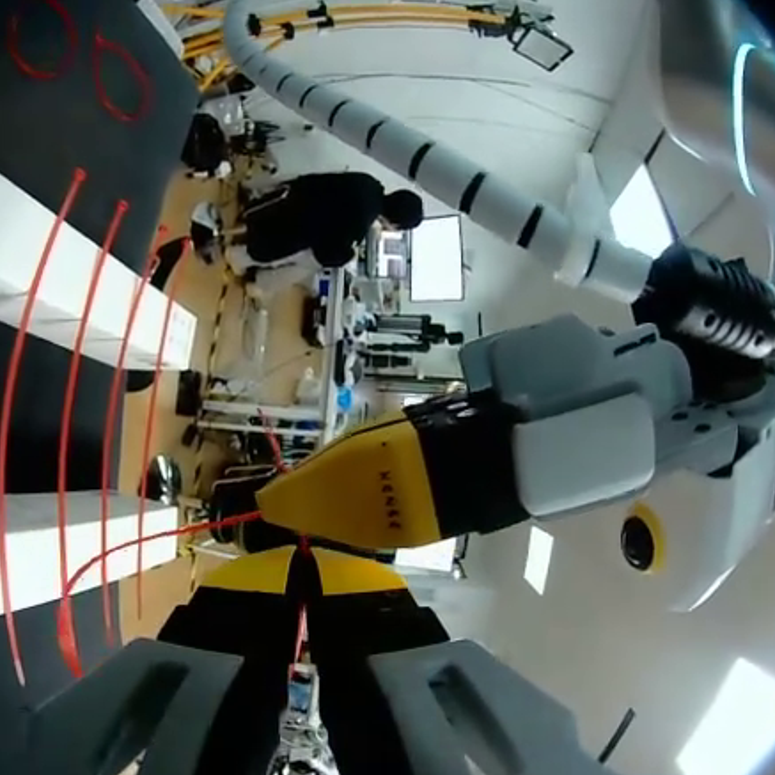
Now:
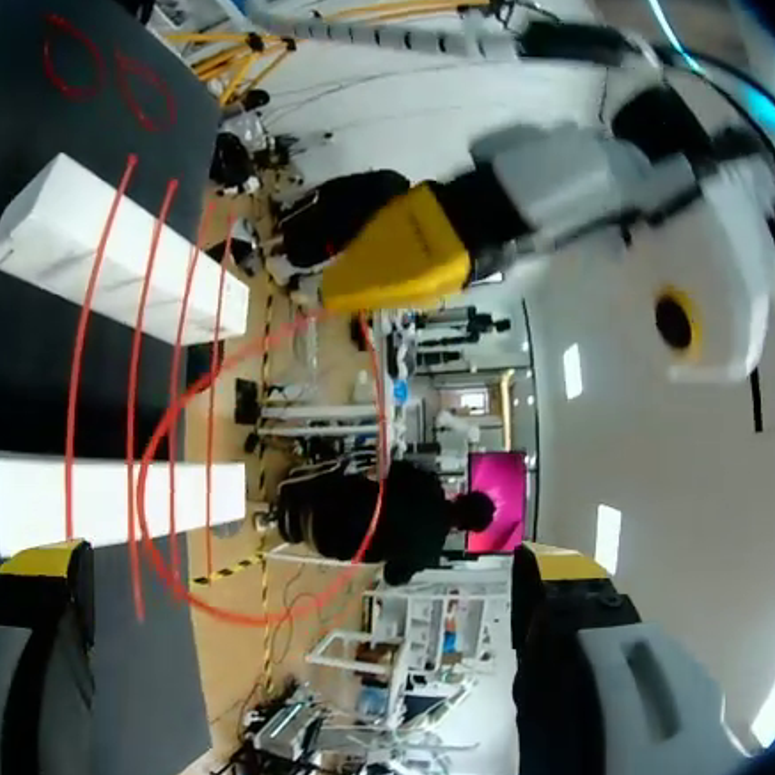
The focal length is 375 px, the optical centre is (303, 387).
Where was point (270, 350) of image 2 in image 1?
[218, 339]
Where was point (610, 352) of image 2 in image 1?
hidden
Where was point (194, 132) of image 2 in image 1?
[164, 124]
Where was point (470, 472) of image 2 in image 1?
hidden
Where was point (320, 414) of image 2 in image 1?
[261, 412]
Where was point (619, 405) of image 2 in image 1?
hidden
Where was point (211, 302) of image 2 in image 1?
[153, 340]
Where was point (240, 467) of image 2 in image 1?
[173, 509]
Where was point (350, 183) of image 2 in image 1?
[323, 182]
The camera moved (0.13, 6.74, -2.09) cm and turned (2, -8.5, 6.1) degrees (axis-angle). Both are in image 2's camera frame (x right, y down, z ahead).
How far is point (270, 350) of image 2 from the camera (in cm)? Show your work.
Same point in image 1: (218, 339)
Lens distortion: small
Without the rotation = (218, 339) rotated by (-2, 8.5, -6.1) degrees = (271, 359)
Parallax in y = 359 - 350 = 9 px, too small to triangulate
Depth by eye ≈ 228.2 cm
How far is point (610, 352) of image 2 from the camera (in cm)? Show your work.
Same point in image 1: hidden, so can't triangulate
Depth by eye ≈ 254.9 cm
